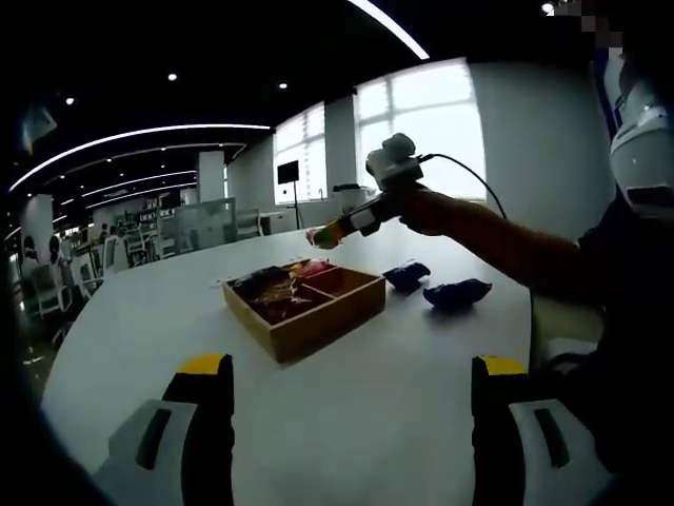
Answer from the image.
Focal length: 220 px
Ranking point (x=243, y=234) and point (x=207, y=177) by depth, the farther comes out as point (x=207, y=177).
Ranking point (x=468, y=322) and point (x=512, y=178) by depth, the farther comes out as point (x=512, y=178).
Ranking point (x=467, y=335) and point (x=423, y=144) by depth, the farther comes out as point (x=423, y=144).
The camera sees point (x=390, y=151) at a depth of 28 centimetres.
